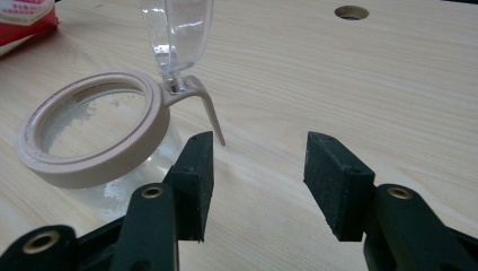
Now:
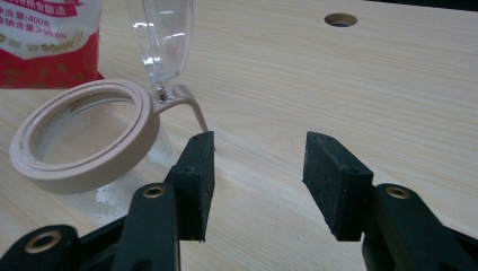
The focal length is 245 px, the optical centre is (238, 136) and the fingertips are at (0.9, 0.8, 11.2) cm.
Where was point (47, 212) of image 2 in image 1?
[52, 205]
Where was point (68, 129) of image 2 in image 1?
[74, 120]
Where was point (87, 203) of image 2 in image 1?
[94, 198]
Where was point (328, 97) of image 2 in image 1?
[339, 92]
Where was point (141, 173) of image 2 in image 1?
[151, 168]
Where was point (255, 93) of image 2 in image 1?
[264, 86]
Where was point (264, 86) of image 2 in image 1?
[273, 80]
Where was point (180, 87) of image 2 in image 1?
[192, 78]
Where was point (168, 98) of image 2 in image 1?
[179, 90]
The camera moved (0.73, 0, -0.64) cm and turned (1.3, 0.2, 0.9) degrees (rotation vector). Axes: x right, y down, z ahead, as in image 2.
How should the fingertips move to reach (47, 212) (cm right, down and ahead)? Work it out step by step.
Match in image 1: (52, 205)
Lens distortion: small
With the camera's turn undone = (52, 205) rotated by (-1.3, -0.2, -0.9) degrees = (51, 214)
Disparity in x = 51 - 47 = 4 px, too small to triangulate
Estimated depth: about 20.9 cm
Right of the camera: about -16.4 cm
Down from the camera: about 6.6 cm
From the fingertips = (right, down, depth) - fingertips = (-16.4, 6.6, 20.9) - (0.9, 0.8, 11.2) = (-17.3, 5.8, 9.7) cm
Between the fingers? no
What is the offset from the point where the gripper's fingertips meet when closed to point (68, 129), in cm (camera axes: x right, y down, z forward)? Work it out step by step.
Match in image 1: (74, 120)
Lens distortion: small
With the camera's turn undone = (74, 120) rotated by (-1.3, -0.2, -0.9) degrees = (73, 128)
Disparity in x = 73 - 68 = 5 px, too small to triangulate
Estimated depth: about 16.4 cm
Right of the camera = (x - centre x) * depth / focal length = (68 - 238) * 16.4 / 245 = -11.4 cm
Down from the camera = (y - centre y) * depth / focal length = (129 - 136) * 16.4 / 245 = -0.5 cm
From the fingertips = (right, down, depth) - fingertips = (-11.4, -0.5, 16.4) - (0.9, 0.8, 11.2) = (-12.3, -1.3, 5.2) cm
Between the fingers? no
